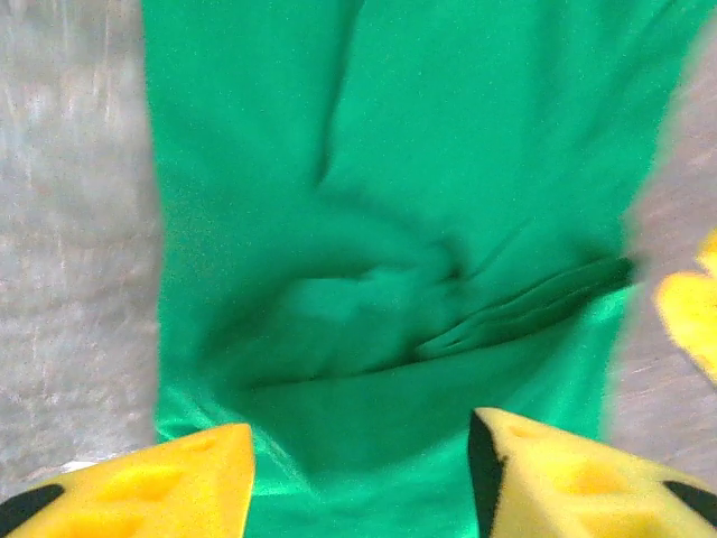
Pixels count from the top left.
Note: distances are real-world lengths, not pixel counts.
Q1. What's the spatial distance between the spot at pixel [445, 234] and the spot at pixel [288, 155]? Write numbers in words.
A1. eight centimetres

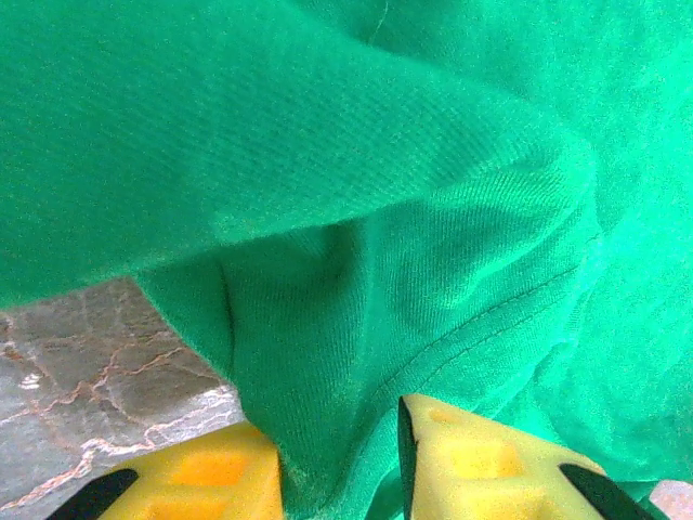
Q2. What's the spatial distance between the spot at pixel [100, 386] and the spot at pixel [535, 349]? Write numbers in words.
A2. twelve centimetres

